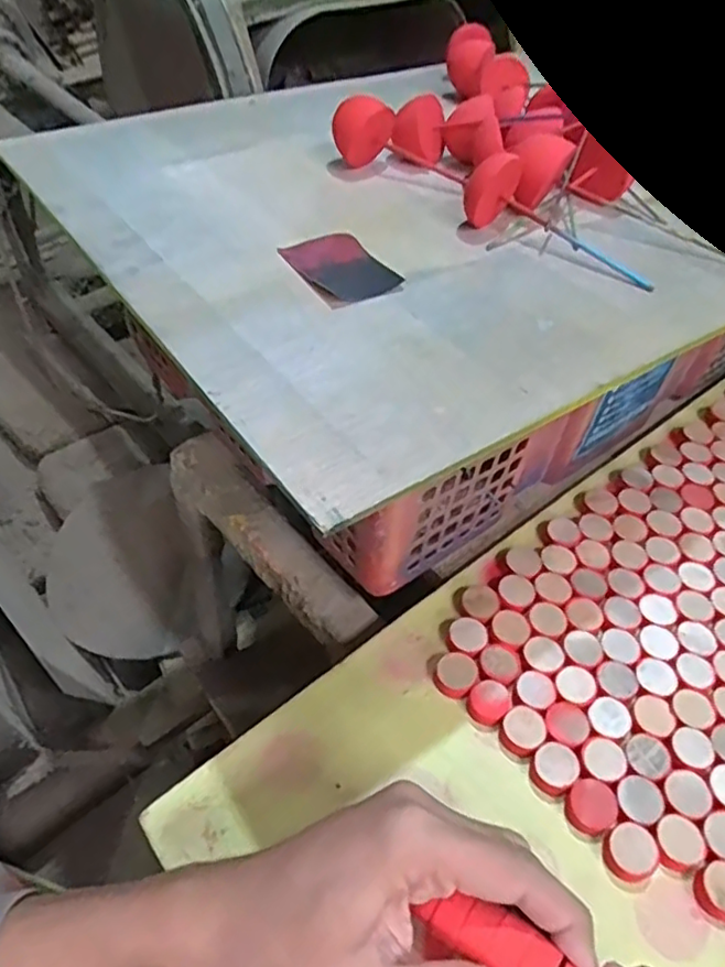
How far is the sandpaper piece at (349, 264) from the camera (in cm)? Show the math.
Opposite edges: (278, 250), (404, 281)
Actual size ≈ 6.5 cm
Apparent size = √((404 - 278)² + (281 - 250)²) = 130 px
Focal length ≈ 670 px
Depth = focal length × actual size / apparent size = 670 × 6.5 / 130 = 33.5 cm
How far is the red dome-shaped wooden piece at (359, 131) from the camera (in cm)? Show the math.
Opposite edges: (363, 94), (363, 167)
Actual size ≈ 4.5 cm
Apparent size = 167 - 94 = 73 px
Depth = focal length × actual size / apparent size = 670 × 4.5 / 73 = 41.3 cm
